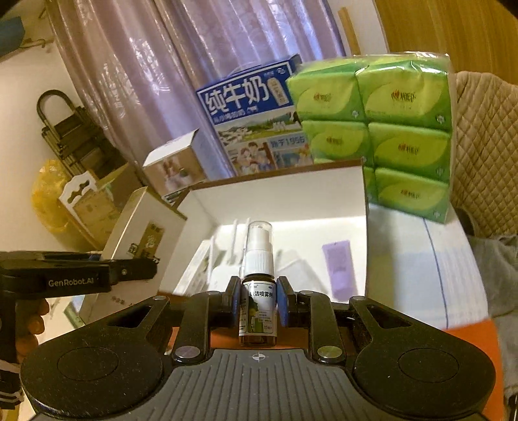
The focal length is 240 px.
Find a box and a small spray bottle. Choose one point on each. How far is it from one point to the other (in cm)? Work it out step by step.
Box: pixel (249, 107), depth ≈ 46.2 cm
Small spray bottle: pixel (258, 314), depth ≈ 11.8 cm
Gap across the image ≈ 28.9 cm
Depth gap = 46.2 - 11.8 = 34.4 cm
Distance = √(gap across the image² + depth gap²) = √(28.9² + 34.4²) = 44.9 cm
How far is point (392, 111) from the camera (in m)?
0.27
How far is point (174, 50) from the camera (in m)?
1.11
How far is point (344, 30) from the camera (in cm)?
63.6
